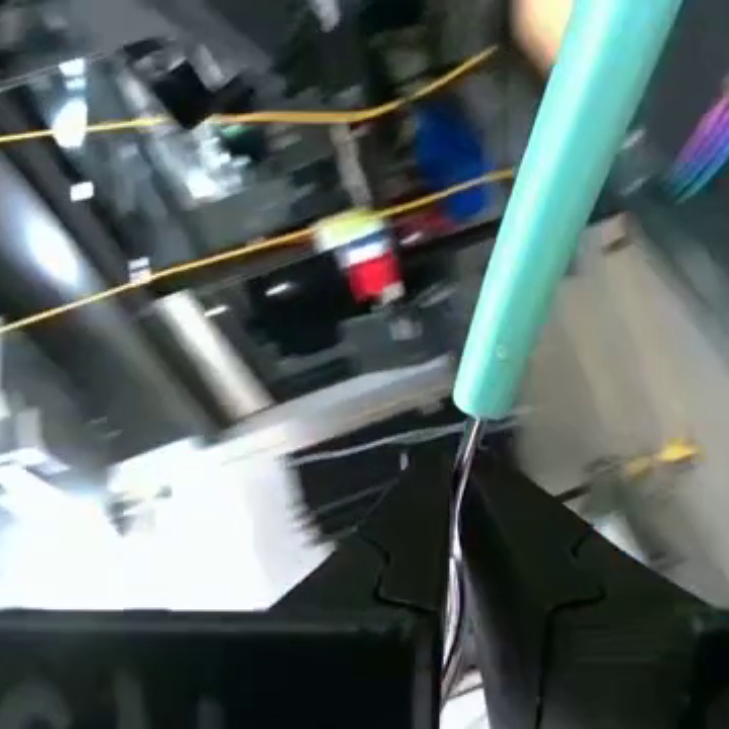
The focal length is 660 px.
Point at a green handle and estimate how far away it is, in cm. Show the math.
Pixel: (614, 39)
Opposite edges: (516, 184), (589, 213)
Span in the image = sqrt((589 - 516)^2 + (213 - 184)^2) = 79 px
Real span ≈ 1.0 cm
Distance = focal length * real span / span in the image = 660 * 1.0 / 79 = 8.4 cm
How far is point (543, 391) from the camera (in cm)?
372.9
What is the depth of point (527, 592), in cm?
6.5
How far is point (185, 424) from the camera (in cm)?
467.2
